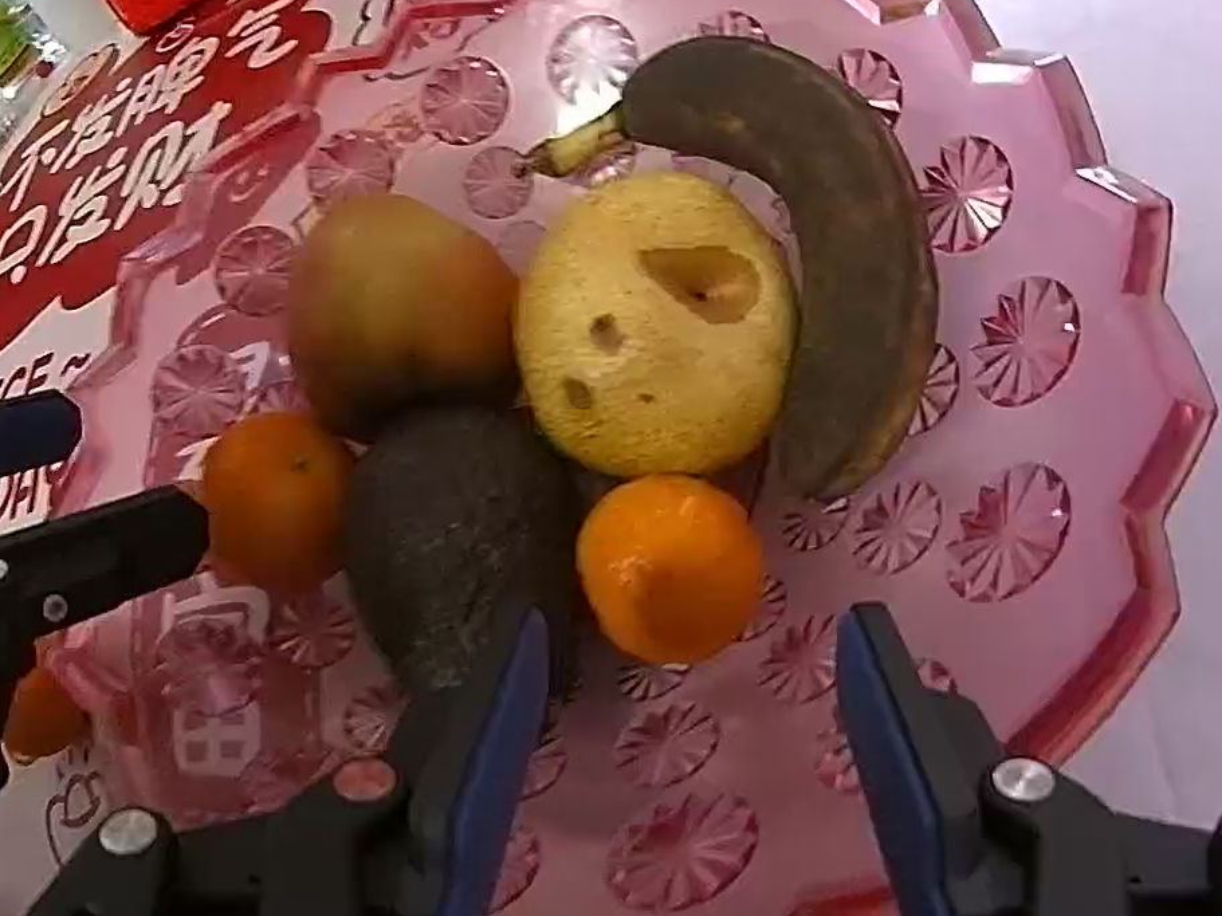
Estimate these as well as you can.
Edge to edge, how wide is the small orange fruit at (668,554)? Reply in plain English.
0.035 metres
The small orange fruit at (668,554) from the blackened banana at (750,106), distance? Reply in plain English.
Around 0.110 metres.
Of the small orange fruit at (668,554) and the blackened banana at (750,106), which lies nearer to the camera? Reply in plain English.
Closer: the small orange fruit
